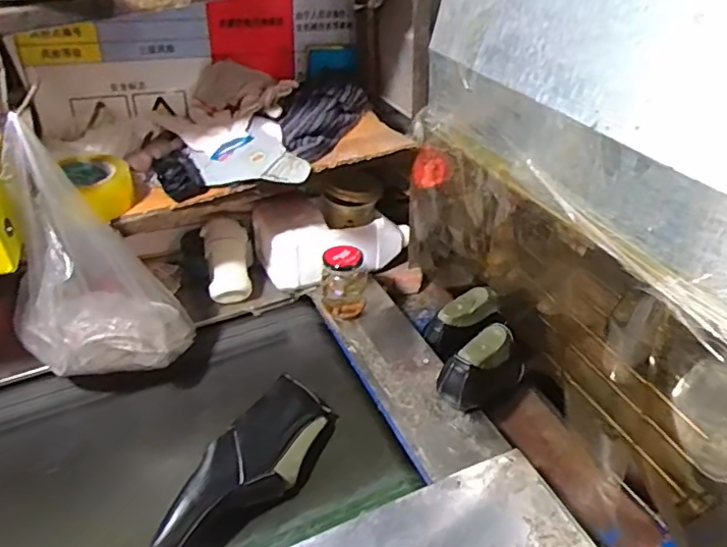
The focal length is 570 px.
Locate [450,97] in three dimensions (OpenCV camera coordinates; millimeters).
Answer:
(134, -271, 874)

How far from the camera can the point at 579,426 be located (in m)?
0.881

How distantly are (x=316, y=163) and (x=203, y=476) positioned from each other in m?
0.495

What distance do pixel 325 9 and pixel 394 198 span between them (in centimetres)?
38.6

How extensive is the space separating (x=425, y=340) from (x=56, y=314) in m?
0.562

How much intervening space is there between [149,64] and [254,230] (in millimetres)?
355

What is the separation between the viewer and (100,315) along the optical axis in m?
0.805

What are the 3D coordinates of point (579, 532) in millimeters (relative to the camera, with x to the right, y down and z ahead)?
(263, 314, 678)

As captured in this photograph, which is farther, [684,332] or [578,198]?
[578,198]

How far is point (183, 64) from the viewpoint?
1008mm

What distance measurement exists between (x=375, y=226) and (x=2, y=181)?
605mm

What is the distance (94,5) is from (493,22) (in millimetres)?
504

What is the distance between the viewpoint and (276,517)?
2.415 ft

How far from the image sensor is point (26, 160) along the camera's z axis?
71.5 cm

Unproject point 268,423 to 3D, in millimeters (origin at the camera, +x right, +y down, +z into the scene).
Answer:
(-129, 203, 773)

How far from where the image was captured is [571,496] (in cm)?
82.2

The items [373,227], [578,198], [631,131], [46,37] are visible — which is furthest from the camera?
[373,227]

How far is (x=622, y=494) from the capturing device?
2.628 ft

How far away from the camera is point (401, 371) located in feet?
2.997

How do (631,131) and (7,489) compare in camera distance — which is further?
(7,489)

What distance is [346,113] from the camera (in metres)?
1.028

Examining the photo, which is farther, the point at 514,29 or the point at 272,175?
the point at 272,175

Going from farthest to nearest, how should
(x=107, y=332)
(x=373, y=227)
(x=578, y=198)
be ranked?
(x=373, y=227) → (x=107, y=332) → (x=578, y=198)
